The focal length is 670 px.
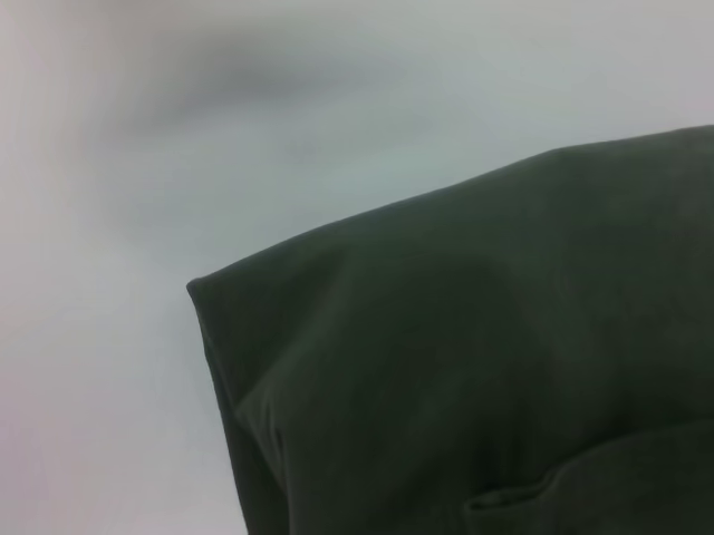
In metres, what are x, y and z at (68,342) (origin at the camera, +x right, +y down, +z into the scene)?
(-0.115, 0.029, 0.267)

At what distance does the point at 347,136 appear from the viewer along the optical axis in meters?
0.303

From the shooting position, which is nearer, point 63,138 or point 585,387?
point 585,387

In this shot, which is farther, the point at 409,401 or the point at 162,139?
the point at 162,139

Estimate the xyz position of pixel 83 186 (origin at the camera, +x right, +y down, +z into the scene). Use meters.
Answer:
(-0.120, -0.036, 0.293)

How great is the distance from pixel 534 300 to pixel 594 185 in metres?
0.065

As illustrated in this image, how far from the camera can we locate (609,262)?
0.242 meters

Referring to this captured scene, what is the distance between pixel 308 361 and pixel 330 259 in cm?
3.9

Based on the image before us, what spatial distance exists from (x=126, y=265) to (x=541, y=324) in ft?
0.553

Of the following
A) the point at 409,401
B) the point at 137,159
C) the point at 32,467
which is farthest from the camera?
the point at 137,159

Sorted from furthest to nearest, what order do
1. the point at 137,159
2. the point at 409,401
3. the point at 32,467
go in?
1. the point at 137,159
2. the point at 32,467
3. the point at 409,401

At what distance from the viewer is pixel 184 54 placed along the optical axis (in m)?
0.317

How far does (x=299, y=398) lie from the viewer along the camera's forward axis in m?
0.201

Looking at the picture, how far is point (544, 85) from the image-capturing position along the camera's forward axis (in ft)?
1.046

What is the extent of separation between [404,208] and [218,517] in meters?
0.130

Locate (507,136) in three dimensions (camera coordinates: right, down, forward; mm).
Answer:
(65, -60, 308)

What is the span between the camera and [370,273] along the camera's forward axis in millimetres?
220

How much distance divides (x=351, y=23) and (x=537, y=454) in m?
0.218

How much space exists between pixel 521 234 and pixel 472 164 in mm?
76

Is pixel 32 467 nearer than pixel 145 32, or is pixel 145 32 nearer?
pixel 32 467

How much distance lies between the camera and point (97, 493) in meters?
0.247

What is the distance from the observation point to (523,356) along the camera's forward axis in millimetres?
211

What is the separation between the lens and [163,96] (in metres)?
0.309
